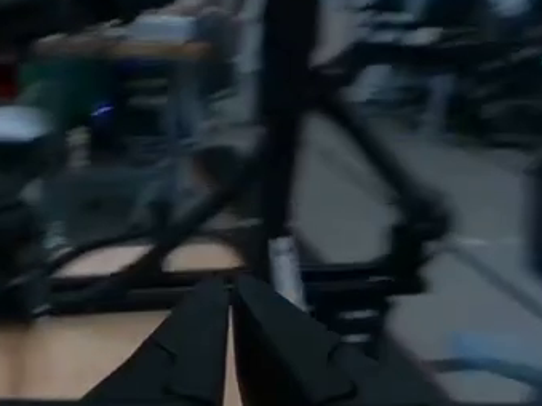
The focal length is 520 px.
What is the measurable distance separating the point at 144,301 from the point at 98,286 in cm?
6.8

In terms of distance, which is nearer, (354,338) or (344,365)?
(344,365)

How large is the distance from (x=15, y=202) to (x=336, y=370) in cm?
61.6

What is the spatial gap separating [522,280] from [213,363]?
3.15 metres

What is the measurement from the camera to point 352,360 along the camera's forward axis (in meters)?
0.07

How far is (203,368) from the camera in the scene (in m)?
0.07

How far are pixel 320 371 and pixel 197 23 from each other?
2621 millimetres

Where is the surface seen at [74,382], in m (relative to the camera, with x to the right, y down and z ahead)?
(-0.222, 0.204, 0.554)

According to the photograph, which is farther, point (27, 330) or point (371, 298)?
point (371, 298)

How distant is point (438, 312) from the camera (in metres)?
2.49

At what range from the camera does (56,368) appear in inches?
22.43

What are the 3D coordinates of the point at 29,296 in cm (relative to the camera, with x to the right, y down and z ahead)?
(-31.0, 12.1, 62.5)

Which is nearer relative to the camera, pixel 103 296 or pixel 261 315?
pixel 261 315

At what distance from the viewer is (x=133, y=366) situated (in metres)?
0.06

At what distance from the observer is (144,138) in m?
2.87

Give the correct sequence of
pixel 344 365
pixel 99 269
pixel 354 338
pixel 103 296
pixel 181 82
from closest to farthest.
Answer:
pixel 344 365 < pixel 103 296 < pixel 99 269 < pixel 354 338 < pixel 181 82

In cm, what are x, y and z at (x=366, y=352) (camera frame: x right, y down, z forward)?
(14.2, 22.7, 80.8)

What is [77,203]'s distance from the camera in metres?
2.72

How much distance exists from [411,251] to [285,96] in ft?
1.10

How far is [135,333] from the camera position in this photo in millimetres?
653

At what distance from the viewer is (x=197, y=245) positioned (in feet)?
2.90

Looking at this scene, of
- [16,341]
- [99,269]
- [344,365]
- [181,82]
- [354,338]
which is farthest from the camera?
[181,82]

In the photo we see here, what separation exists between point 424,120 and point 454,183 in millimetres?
1343
